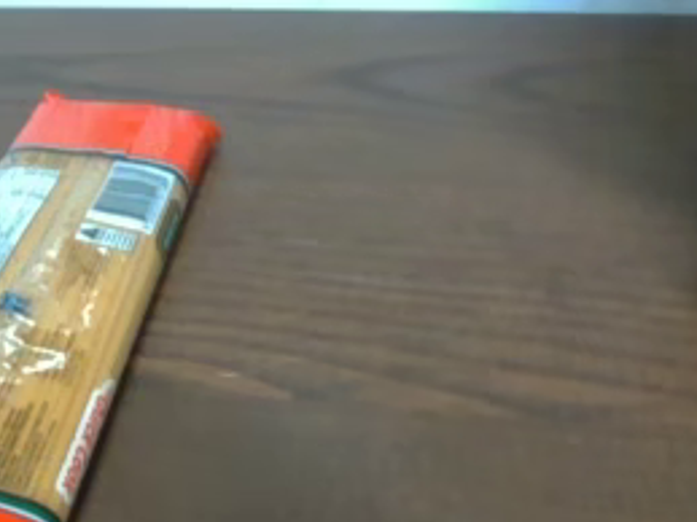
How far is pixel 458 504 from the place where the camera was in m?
0.268

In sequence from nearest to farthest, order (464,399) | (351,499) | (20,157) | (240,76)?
(351,499) < (464,399) < (20,157) < (240,76)

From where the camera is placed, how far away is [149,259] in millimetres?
336

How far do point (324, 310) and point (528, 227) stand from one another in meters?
0.105

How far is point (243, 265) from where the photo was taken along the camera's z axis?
362mm

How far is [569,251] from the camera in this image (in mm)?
376

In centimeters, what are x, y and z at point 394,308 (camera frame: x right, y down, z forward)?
(1.6, 1.9, 34.3)

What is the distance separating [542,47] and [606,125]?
97 millimetres

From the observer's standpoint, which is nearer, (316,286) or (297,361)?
(297,361)

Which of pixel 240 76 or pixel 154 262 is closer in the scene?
pixel 154 262

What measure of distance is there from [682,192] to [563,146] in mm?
60

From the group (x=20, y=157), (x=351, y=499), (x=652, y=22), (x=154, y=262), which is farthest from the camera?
(x=652, y=22)

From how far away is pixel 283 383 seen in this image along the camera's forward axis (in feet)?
1.007

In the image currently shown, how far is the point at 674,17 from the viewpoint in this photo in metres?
0.580

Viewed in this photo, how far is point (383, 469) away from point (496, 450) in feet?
0.123

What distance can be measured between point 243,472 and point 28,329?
8.9 cm

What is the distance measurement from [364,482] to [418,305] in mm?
92

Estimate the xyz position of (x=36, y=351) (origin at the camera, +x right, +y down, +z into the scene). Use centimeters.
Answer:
(-10.4, 3.0, 28.1)

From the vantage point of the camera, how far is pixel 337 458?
11.03 inches

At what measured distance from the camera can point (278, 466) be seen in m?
0.276

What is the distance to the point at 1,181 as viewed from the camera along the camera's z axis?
35.6 centimetres

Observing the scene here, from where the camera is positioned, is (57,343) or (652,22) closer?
(57,343)

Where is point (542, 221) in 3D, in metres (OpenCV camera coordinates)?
(0.082, -0.016, 0.392)
